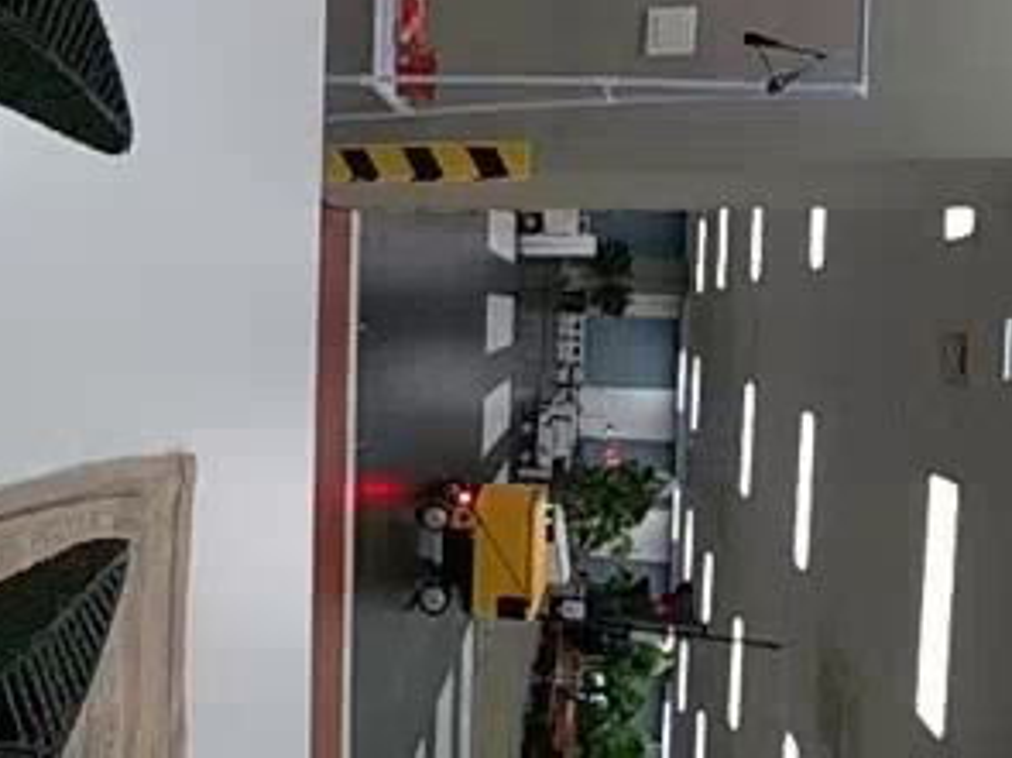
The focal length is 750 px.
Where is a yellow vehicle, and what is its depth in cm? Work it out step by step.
Location: (492, 519)
Endpoints: (483, 614), (488, 484)
Size in pixels = √((488 - 483)² + (614 - 484)²) = 130 px
Actual size ≈ 75.3 cm
Depth = focal length · actual size / size in pixels = 750 · 75.3 / 130 = 434.4 cm
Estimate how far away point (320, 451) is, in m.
2.956
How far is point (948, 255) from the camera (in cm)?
371.1
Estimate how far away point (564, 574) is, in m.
6.846
